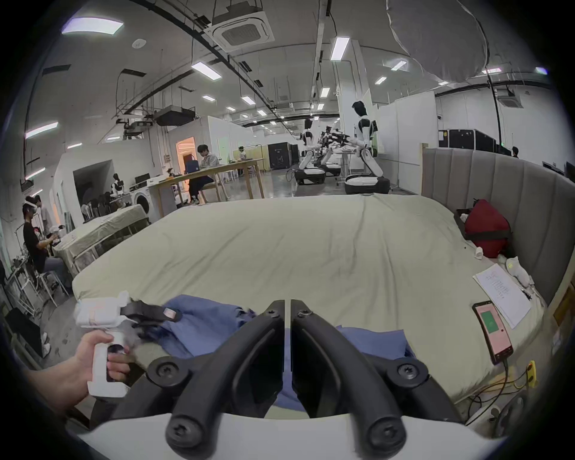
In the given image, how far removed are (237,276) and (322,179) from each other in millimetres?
3709

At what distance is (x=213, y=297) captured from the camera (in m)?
0.361

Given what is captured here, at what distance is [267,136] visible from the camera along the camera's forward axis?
7481 millimetres

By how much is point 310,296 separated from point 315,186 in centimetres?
358.2

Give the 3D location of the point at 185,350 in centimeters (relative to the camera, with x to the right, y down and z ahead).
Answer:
(-17.7, 20.8, 21.0)

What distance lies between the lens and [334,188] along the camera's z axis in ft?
10.907

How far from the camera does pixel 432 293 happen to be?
0.905ft

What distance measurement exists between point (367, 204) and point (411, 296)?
66.2 centimetres

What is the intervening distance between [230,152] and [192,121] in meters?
2.426

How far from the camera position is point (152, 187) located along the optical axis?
6.552ft

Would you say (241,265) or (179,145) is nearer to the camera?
(241,265)

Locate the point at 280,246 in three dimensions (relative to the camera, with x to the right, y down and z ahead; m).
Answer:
(-0.023, 0.052, 0.556)

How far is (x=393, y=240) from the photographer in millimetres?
503

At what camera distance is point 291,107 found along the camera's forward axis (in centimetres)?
704.2

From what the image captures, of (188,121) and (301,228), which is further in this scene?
(188,121)

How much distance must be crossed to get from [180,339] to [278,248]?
1.282 feet

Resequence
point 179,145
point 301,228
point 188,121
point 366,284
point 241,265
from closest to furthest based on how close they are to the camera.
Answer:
point 366,284 < point 241,265 < point 301,228 < point 188,121 < point 179,145

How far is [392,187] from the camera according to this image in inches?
111.23

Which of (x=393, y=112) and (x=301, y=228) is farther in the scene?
(x=393, y=112)

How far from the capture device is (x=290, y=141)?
24.185ft

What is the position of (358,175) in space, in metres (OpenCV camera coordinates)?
(1.151, -0.888, 2.499)

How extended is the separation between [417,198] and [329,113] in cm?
832.7

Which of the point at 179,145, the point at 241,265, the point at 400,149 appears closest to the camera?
the point at 241,265
